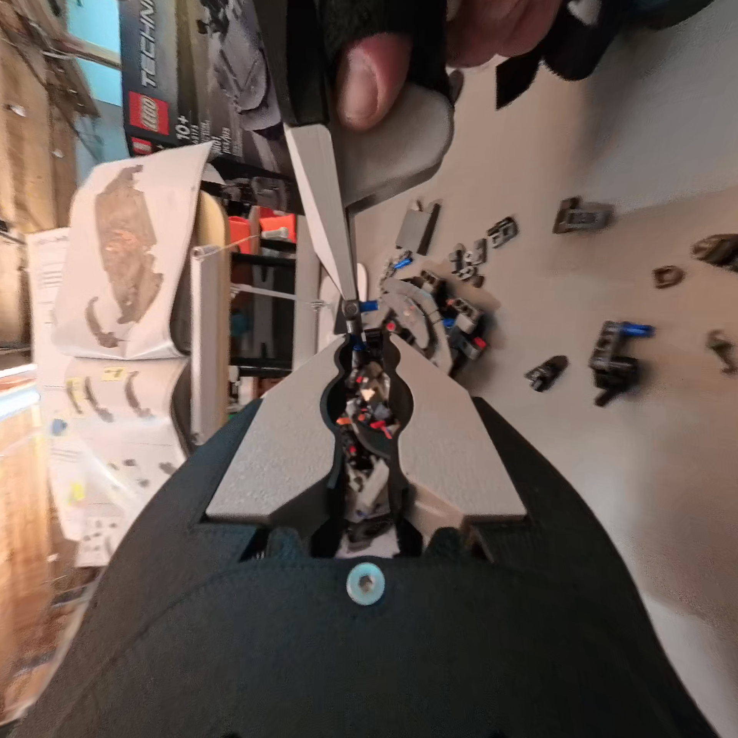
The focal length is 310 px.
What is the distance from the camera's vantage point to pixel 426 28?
9.2cm

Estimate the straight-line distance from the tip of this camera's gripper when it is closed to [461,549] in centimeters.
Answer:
10.8

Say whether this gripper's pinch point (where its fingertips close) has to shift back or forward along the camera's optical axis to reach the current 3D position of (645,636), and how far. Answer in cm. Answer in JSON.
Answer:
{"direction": "back", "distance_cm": 10.5}

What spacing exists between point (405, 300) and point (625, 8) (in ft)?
0.53

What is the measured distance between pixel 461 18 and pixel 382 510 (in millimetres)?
306

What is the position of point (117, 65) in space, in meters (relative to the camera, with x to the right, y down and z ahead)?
(-3.882, -4.669, 4.770)

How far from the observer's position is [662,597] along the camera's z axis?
0.421ft

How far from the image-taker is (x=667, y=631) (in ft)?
0.42

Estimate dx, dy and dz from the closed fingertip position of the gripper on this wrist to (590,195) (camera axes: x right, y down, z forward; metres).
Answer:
(0.109, -0.070, 0.001)

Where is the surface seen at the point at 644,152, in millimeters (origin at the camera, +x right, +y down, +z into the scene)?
(119, -93, 134)

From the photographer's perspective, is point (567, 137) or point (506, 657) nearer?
point (506, 657)

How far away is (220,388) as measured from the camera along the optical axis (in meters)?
0.34

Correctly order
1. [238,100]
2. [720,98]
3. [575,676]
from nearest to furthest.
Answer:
[575,676], [720,98], [238,100]

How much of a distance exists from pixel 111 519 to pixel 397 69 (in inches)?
20.39

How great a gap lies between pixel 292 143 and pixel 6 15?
7.65 metres

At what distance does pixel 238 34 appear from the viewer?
0.42m

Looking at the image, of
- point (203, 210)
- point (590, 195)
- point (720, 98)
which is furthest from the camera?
point (203, 210)

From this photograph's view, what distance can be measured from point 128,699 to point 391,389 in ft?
0.29

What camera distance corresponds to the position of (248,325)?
4.339 ft

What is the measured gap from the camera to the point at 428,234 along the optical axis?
25.9 centimetres

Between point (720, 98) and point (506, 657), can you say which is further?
point (720, 98)

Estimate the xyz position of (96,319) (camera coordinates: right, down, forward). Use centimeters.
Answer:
(-31.2, -5.6, 35.4)

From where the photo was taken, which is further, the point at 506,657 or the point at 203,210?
the point at 203,210

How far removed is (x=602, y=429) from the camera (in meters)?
0.15

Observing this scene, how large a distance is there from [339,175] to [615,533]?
7.71 inches

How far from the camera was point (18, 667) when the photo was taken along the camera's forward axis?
4.07 metres

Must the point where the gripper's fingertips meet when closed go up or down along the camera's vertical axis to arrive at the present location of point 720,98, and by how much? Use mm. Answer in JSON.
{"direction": "up", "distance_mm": 84}
